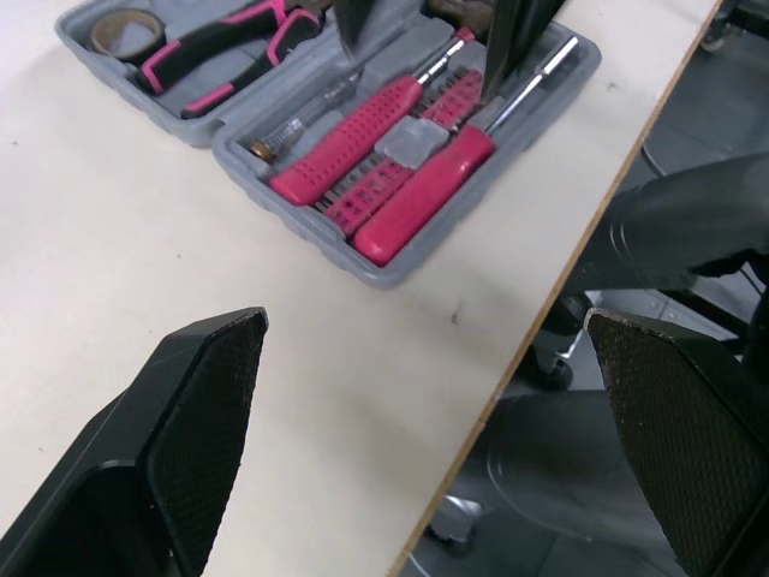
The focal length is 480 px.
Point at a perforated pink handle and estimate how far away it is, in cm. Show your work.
Pixel: (305, 180)
Endpoints: (337, 126), (364, 157)
Size in the image = sqrt((364 - 337)**2 + (157 - 126)**2) = 41 px
Physical size ~ 2.1 cm
Depth = focal length * physical size / size in the image = 480 * 2.1 / 41 = 24.6 cm
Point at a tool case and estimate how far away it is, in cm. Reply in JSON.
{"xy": [399, 36], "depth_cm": 28.6}
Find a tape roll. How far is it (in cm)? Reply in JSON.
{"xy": [129, 35], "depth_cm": 26.8}
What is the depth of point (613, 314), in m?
0.099
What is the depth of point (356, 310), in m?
0.222
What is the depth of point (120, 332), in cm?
20.6
